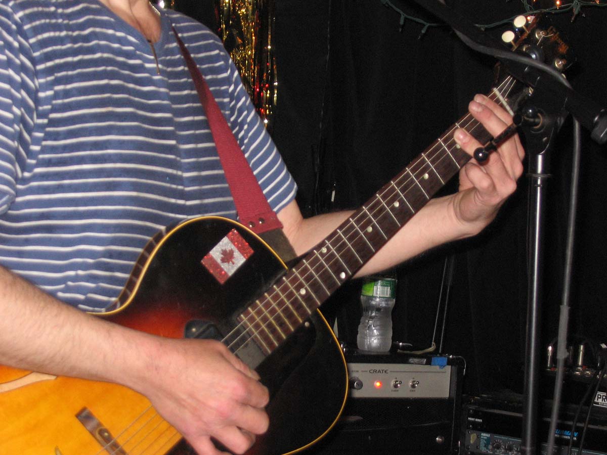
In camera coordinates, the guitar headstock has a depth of 1.1 m.
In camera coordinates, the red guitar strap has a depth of 1.3 m.
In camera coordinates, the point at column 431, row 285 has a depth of 2.3 m.
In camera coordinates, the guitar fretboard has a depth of 1.3 m.
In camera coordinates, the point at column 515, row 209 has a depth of 2.2 m.
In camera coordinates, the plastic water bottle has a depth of 2.3 m.
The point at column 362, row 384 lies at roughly 1.7 m from the camera.
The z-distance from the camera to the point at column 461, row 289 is 2.3 m.
